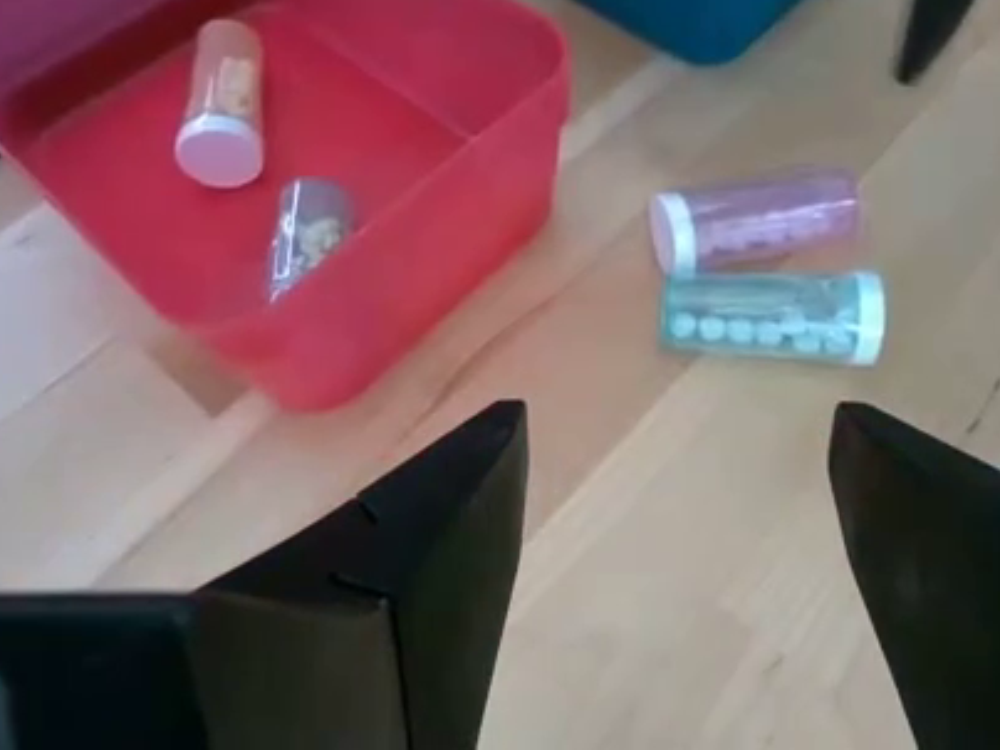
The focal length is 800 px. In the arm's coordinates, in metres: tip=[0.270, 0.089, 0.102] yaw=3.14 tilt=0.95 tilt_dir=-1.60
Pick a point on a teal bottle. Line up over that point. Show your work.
Teal bottle: pixel (771, 320)
Going straight down, the gripper lands at: (626, 643)
Offset right in the image ≈ 0.043 m
Offset up in the image ≈ 0.085 m
Image right, in the arm's axes = (cos(yaw), sin(yaw)) = (cos(3.14), sin(3.14)) = (-1.000, 0.002)
Image up, in the arm's axes = (-sin(yaw), cos(yaw)) = (-0.002, -1.000)
Move = offset right * image right + offset up * image up = 0.043 * (-1.000, 0.002) + 0.085 * (-0.002, -1.000) = (-0.043, -0.085) m
Target = tip + move = (0.270, 0.089) + (-0.043, -0.085) = (0.227, 0.004) m
Length of the move = sqrt((-0.043)^2 + (-0.085)^2) = 0.095 m
Lined up before moving (within 0.02 m)? 0.095 >= 0.02, so no
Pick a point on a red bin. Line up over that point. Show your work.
Red bin: pixel (454, 21)
Going straight down, the gripper lands at: (626, 643)
Offset right in the image ≈ -0.055 m
Offset up in the image ≈ 0.176 m
Image right, in the arm's axes = (cos(yaw), sin(yaw)) = (cos(3.14), sin(3.14)) = (-1.000, 0.002)
Image up, in the arm's axes = (-sin(yaw), cos(yaw)) = (-0.002, -1.000)
Move = offset right * image right + offset up * image up = -0.055 * (-1.000, 0.002) + 0.176 * (-0.002, -1.000) = (0.055, -0.176) m
Target = tip + move = (0.270, 0.089) + (0.055, -0.176) = (0.325, -0.087) m
Length of the move = sqrt(0.055^2 + (-0.176)^2) = 0.184 m
Lined up before moving (within 0.02 m)? 0.184 >= 0.02, so no
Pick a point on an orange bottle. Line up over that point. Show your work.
Orange bottle: pixel (219, 102)
Going straight down, the gripper lands at: (626, 643)
Offset right in the image ≈ -0.136 m
Offset up in the image ≈ 0.164 m
Image right, in the arm's axes = (cos(yaw), sin(yaw)) = (cos(3.14), sin(3.14)) = (-1.000, 0.002)
Image up, in the arm's axes = (-sin(yaw), cos(yaw)) = (-0.002, -1.000)
Move = offset right * image right + offset up * image up = -0.136 * (-1.000, 0.002) + 0.164 * (-0.002, -1.000) = (0.136, -0.164) m
Target = tip + move = (0.270, 0.089) + (0.136, -0.164) = (0.406, -0.075) m
Length of the move = sqrt(0.136^2 + (-0.164)^2) = 0.213 m
Lined up before moving (within 0.02 m)? 0.213 >= 0.02, so no
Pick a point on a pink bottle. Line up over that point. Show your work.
Pink bottle: pixel (756, 224)
Going straight down, the gripper lands at: (626, 643)
Offset right in the image ≈ 0.041 m
Offset up in the image ≈ 0.117 m
Image right, in the arm's axes = (cos(yaw), sin(yaw)) = (cos(3.14), sin(3.14)) = (-1.000, 0.002)
Image up, in the arm's axes = (-sin(yaw), cos(yaw)) = (-0.002, -1.000)
Move = offset right * image right + offset up * image up = 0.041 * (-1.000, 0.002) + 0.117 * (-0.002, -1.000) = (-0.041, -0.117) m
Target = tip + move = (0.270, 0.089) + (-0.041, -0.117) = (0.229, -0.028) m
Length of the move = sqrt((-0.041)^2 + (-0.117)^2) = 0.124 m
Lined up before moving (within 0.02 m)? 0.124 >= 0.02, so no
